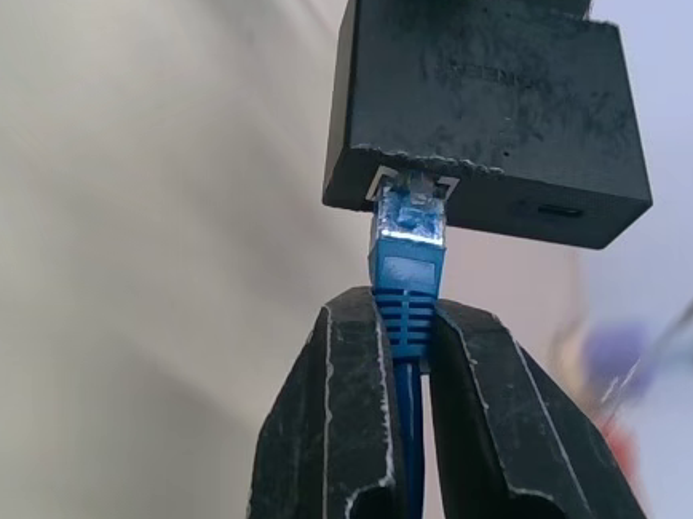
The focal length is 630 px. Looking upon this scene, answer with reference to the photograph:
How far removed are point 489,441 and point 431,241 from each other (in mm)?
47

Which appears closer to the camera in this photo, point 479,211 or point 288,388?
point 288,388

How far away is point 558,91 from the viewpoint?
0.12 metres

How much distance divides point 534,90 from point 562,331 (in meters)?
0.50

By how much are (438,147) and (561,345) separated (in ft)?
1.65

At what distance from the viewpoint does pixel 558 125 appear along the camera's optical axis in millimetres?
113

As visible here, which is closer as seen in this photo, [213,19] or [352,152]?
[352,152]

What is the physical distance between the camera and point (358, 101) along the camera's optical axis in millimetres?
106

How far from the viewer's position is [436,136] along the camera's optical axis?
10.6cm

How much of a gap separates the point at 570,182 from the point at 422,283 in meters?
0.03

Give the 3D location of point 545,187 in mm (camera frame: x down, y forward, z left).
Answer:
(-12, 108, -34)

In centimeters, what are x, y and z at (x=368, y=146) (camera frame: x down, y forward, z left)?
(-1.8, 10.2, -0.4)

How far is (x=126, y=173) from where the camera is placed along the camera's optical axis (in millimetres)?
210

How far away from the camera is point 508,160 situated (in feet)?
0.35

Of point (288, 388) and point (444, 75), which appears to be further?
point (444, 75)

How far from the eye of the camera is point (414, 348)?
0.09 meters

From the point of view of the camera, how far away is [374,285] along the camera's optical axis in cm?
10.3
